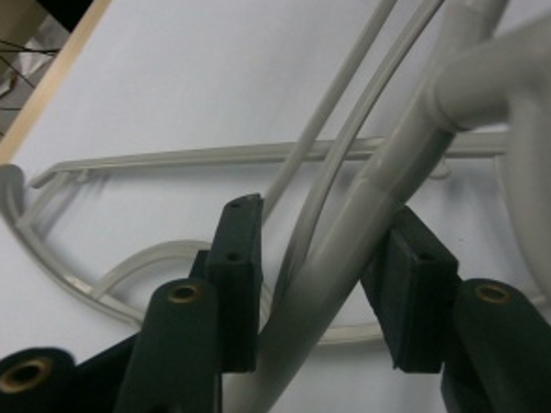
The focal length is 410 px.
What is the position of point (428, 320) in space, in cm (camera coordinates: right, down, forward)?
(2.9, 2.2, 7.7)

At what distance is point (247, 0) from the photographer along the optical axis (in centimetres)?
32.8

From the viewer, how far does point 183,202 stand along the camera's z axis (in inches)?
9.74

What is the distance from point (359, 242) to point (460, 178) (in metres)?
0.11

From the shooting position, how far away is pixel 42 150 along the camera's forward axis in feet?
1.16

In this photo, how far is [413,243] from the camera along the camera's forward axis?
0.269ft

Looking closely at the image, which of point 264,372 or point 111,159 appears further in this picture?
point 111,159

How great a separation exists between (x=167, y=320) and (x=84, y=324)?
0.655 ft

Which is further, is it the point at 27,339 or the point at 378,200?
the point at 27,339

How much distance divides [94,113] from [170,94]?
0.273 feet

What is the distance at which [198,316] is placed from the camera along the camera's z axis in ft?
0.22

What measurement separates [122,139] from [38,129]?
0.12m

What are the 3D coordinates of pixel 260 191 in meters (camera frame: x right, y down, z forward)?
(-0.008, -0.008, 0.226)

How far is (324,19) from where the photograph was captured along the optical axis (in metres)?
0.28

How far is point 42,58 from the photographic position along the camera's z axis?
168.6 centimetres

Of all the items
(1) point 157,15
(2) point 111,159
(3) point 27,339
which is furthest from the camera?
(1) point 157,15

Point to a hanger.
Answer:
[408,144]

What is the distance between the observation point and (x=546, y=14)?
0.664 feet
